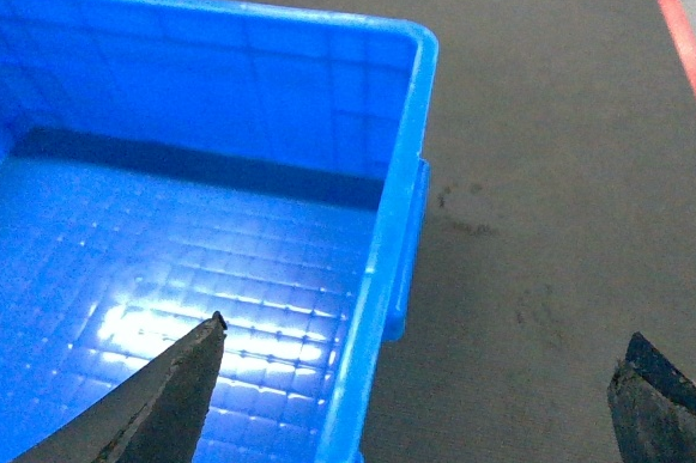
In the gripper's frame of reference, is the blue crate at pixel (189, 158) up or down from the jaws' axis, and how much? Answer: 11.2 cm down
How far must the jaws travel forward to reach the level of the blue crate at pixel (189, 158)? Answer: 36.9 cm
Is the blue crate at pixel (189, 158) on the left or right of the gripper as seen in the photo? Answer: left
